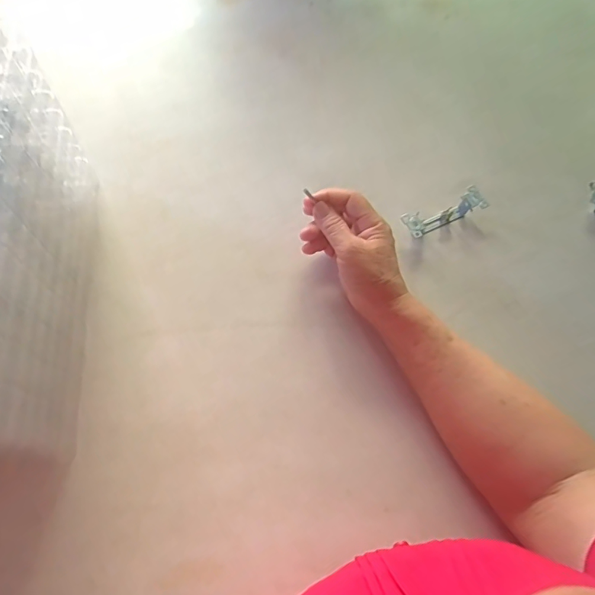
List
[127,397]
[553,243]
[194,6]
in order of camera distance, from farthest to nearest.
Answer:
1. [194,6]
2. [553,243]
3. [127,397]

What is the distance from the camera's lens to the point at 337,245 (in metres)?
0.455

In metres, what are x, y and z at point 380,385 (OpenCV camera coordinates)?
(0.085, 0.091, 0.467)

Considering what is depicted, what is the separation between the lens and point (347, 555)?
0.404 m

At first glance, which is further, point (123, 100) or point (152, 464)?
point (123, 100)

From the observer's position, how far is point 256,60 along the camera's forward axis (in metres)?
0.651

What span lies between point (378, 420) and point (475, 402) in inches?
3.67

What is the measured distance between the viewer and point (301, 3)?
2.306 ft

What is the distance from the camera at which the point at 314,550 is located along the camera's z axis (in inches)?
15.93

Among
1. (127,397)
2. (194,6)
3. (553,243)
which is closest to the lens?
(127,397)

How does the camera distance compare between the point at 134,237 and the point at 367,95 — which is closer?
the point at 134,237

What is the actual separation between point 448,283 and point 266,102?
347 mm

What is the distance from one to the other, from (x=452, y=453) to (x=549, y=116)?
2.541ft

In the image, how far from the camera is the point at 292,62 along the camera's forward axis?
25.68 inches

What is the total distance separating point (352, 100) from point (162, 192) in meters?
0.293

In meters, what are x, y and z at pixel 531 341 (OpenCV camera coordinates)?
(0.258, 0.049, 0.513)

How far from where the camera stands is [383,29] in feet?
2.234

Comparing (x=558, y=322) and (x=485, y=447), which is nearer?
(x=485, y=447)

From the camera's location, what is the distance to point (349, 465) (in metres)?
0.436

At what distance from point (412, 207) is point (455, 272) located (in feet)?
0.309

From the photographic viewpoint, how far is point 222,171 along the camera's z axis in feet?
1.855

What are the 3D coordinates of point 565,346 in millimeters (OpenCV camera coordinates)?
(290, 53, 505)

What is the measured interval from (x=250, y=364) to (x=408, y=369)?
0.161 meters
